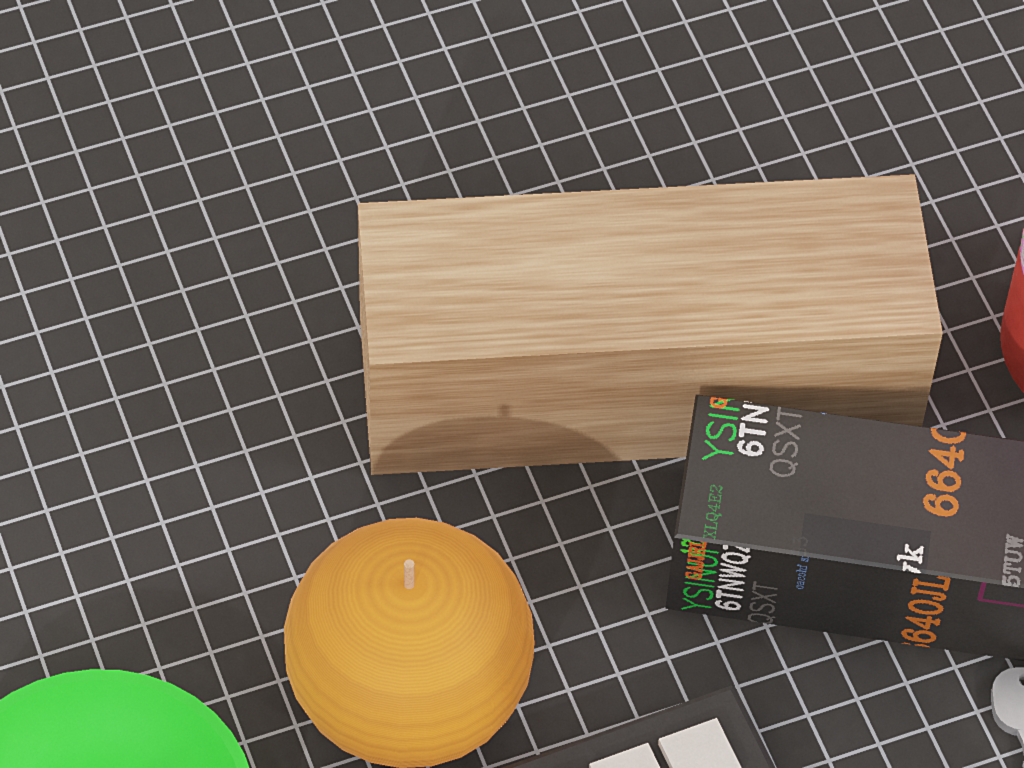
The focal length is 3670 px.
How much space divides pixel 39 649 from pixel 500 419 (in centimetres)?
13.5

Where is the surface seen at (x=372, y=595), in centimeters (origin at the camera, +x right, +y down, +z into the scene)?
(-3.4, 5.2, 90.0)

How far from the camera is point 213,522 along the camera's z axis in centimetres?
97.6

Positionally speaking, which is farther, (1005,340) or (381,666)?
(1005,340)

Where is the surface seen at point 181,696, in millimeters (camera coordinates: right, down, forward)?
(-83, 79, 925)

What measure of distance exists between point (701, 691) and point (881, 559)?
0.199 ft

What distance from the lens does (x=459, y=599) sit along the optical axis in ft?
2.954

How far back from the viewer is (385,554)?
90.7cm

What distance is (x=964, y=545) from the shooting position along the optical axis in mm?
934

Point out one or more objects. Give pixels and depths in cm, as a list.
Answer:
- block [636, 316]: 95.1 cm

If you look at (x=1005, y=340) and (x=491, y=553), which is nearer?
(x=491, y=553)

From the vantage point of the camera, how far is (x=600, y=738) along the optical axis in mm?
928

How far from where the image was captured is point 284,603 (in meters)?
0.963

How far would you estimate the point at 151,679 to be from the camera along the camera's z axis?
928 mm

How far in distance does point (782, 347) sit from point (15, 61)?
0.833ft

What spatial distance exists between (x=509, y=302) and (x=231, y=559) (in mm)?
102

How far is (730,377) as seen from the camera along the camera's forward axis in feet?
3.148
